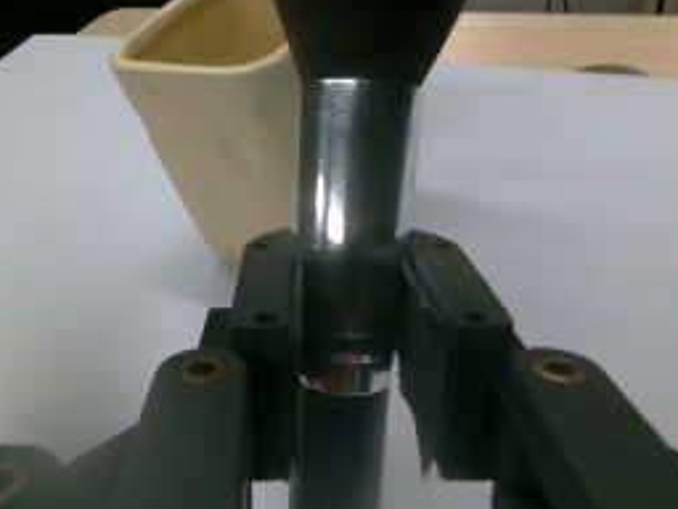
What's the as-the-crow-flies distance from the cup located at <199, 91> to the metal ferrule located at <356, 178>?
I'd say 125 millimeters.
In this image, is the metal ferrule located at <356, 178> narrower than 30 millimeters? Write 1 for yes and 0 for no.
1
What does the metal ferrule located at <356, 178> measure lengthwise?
I make the metal ferrule located at <356, 178> about 45 millimeters.
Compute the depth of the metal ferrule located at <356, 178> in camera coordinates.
That's 79 millimeters.
